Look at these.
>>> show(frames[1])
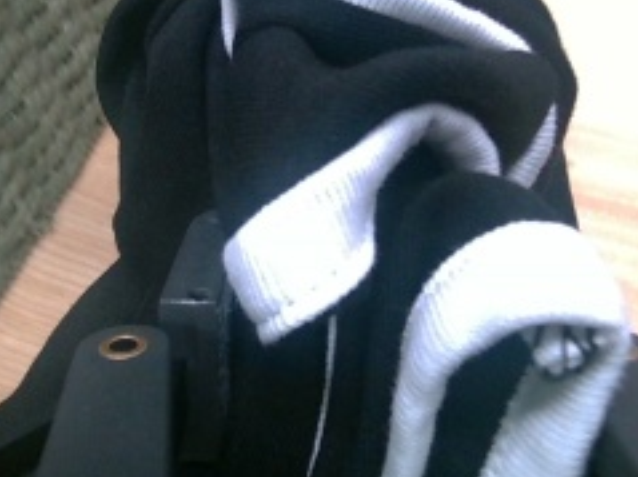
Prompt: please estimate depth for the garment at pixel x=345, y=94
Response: The garment at pixel x=345, y=94 sits about 7.4 cm away.

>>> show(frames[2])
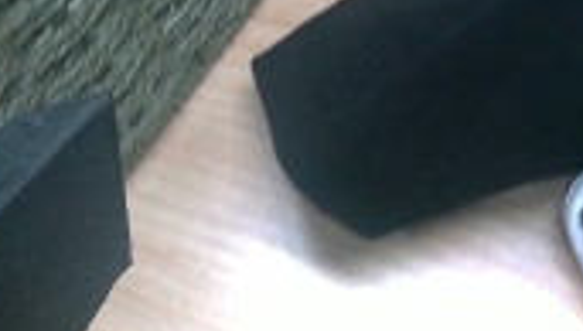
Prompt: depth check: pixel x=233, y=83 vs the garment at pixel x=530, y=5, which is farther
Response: Pixel x=233, y=83 sits farther back.

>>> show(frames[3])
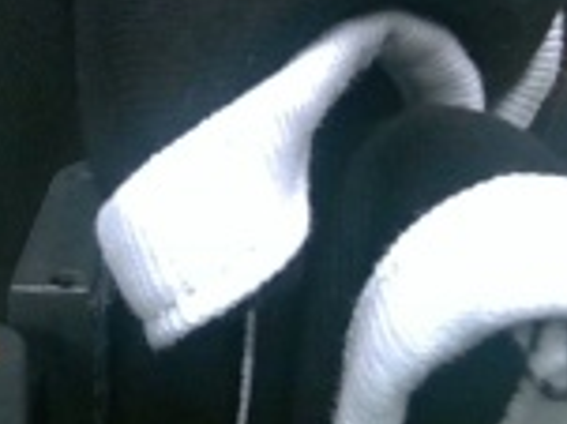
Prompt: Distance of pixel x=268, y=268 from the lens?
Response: Its depth is about 7.2 cm.

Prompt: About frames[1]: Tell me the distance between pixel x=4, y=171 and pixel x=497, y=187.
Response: My estimate is 15.3 cm.

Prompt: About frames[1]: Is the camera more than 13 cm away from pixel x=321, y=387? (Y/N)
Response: N

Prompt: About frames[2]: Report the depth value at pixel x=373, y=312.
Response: Looks like 17.9 cm.

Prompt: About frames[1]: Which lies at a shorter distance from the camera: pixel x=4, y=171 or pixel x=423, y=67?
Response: Pixel x=423, y=67 sits closer.

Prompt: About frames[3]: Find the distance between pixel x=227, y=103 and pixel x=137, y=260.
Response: I'd say 1.7 cm.

